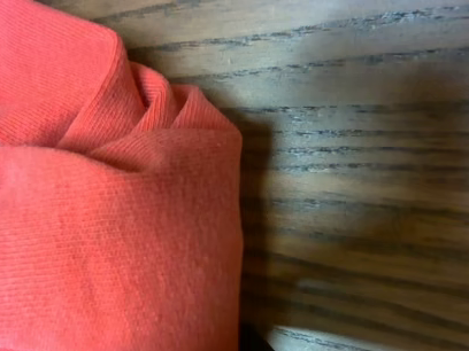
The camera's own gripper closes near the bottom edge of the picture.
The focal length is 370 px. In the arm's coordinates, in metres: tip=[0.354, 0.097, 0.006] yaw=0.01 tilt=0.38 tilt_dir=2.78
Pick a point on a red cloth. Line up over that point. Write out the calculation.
Red cloth: pixel (54, 274)
Spot straight below the gripper: (194, 341)
Offset right in the picture ≈ -0.027 m
Offset up in the picture ≈ 0.021 m
Picture right, in the arm's axes = (cos(yaw), sin(yaw)) = (cos(0.01), sin(0.01)) = (1.000, 0.010)
Picture up, in the arm's axes = (-sin(yaw), cos(yaw)) = (-0.010, 1.000)
Move = offset right * picture right + offset up * picture up = -0.027 * (1.000, 0.010) + 0.021 * (-0.010, 1.000) = (-0.027, 0.021) m
Goal = tip + move = (0.354, 0.097) + (-0.027, 0.021) = (0.327, 0.118) m
Length of the move = sqrt((-0.027)^2 + 0.021^2) = 0.034 m
Lined up before moving (within 0.02 m)? 0.034 >= 0.02, so no
